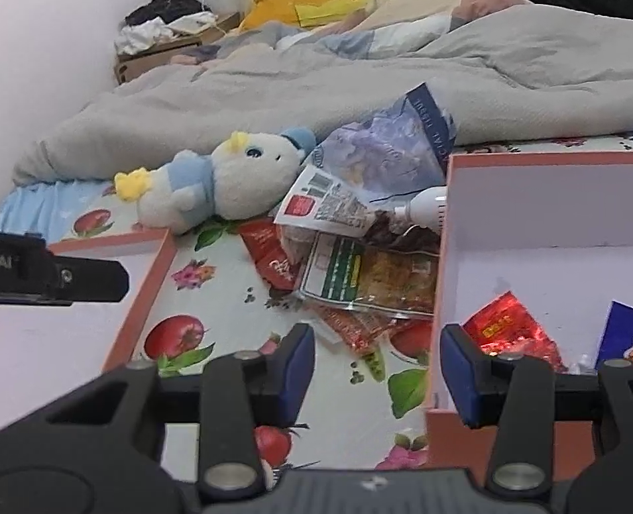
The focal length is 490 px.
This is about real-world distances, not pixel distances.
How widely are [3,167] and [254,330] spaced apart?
1282 millimetres

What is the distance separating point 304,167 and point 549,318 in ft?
1.148

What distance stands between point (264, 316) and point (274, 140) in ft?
0.825

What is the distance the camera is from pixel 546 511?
4.9 centimetres

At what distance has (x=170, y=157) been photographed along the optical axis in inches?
31.05

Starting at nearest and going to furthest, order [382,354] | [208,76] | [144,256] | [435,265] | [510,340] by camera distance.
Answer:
[510,340], [382,354], [435,265], [144,256], [208,76]

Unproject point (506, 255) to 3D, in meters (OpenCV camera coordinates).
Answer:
(0.202, 0.000, 0.501)

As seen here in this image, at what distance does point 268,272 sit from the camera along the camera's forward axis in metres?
0.536

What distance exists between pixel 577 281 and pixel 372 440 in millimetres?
261

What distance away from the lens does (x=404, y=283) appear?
48.0cm

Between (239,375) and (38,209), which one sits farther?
(38,209)

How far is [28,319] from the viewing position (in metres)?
0.562

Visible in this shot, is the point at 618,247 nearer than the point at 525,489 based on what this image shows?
No

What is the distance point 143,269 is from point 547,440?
0.603 meters

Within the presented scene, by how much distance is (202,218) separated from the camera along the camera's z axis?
0.643 metres

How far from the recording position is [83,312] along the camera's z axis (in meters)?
0.557

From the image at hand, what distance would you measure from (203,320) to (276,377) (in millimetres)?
439

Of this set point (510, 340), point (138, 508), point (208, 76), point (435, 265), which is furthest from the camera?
point (208, 76)

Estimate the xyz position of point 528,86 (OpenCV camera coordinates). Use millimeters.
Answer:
(374, -303, 781)

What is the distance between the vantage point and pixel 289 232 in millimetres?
552

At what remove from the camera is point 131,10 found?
1899mm

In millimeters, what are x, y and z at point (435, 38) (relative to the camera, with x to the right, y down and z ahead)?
(262, -496, 1017)

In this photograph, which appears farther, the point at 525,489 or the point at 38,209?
the point at 38,209
